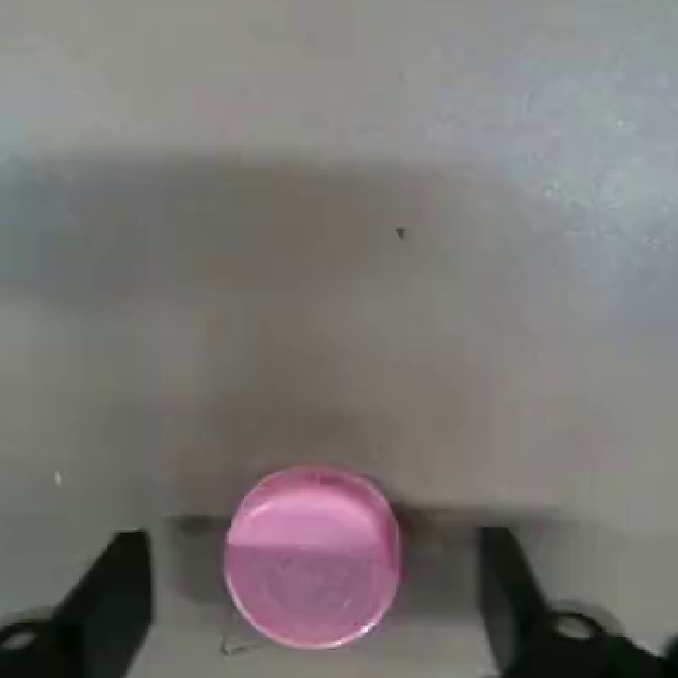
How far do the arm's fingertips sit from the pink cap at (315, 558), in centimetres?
About 1.2 cm straight-line.
